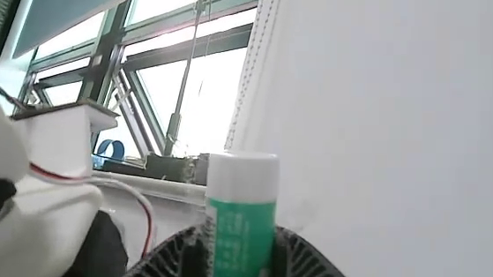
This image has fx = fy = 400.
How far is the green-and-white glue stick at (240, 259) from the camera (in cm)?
12.0
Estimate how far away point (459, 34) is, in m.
0.435
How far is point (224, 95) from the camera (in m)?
0.996
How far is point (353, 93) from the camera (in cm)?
50.3
